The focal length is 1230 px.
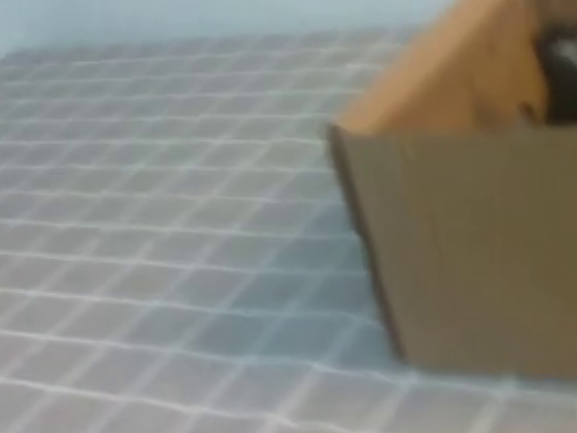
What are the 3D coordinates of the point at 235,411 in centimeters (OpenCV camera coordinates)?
(-2.5, 9.1, 57.7)

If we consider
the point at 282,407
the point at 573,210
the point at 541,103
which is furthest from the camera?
the point at 541,103

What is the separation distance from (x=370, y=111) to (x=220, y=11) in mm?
576

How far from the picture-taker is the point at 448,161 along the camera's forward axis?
472mm

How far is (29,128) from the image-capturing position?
1045mm

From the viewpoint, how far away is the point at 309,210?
739 millimetres

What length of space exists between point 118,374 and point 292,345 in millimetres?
96

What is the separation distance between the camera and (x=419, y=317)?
53.3 centimetres

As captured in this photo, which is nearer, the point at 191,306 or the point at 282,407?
the point at 282,407

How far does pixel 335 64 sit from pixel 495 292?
1.572 ft

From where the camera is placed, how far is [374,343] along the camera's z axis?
0.589m

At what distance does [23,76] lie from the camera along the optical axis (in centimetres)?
118.5

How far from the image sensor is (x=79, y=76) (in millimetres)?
1130

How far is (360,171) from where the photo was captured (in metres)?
0.496

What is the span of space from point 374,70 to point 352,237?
0.254m

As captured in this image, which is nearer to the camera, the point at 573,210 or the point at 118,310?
the point at 573,210

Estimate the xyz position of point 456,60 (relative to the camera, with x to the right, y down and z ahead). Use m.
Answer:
(0.082, -0.076, 0.595)

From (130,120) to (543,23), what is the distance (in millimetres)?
423

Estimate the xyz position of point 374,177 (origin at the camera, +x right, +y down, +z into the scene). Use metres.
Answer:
(0.035, -0.016, 0.495)

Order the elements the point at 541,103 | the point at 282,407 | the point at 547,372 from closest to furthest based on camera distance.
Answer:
the point at 547,372, the point at 282,407, the point at 541,103

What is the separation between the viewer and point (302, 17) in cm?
104.0

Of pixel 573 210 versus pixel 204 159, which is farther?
pixel 204 159

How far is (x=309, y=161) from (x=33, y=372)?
0.235 m
